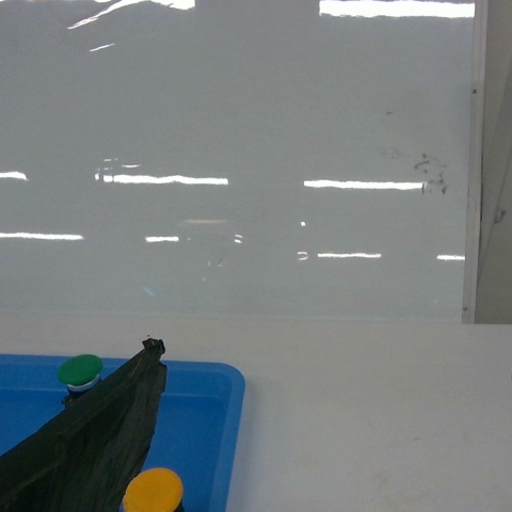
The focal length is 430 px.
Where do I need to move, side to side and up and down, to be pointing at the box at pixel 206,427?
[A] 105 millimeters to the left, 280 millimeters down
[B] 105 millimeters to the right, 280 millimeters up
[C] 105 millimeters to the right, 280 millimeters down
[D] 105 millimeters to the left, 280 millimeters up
A
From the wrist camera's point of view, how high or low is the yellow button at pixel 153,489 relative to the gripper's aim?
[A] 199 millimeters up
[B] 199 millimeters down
B
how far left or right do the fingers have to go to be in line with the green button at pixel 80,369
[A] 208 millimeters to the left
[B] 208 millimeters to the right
A
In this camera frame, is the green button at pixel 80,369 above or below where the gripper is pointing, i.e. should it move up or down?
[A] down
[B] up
A
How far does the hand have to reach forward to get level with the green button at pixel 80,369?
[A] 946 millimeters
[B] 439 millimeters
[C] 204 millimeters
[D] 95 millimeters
C
